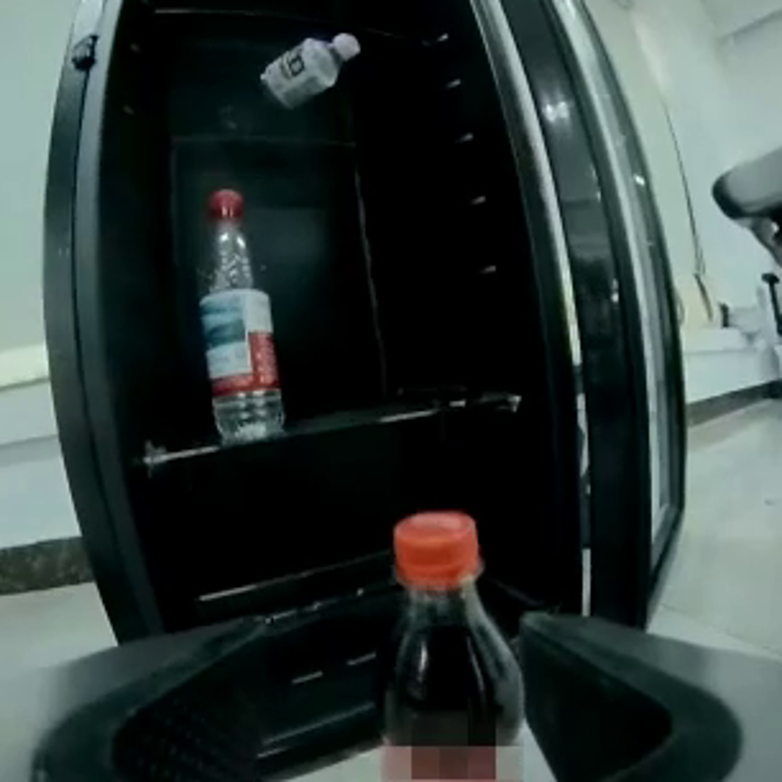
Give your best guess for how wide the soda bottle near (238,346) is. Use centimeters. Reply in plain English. 5.8 centimeters
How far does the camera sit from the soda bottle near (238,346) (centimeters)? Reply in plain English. It's 31.0 centimeters away.
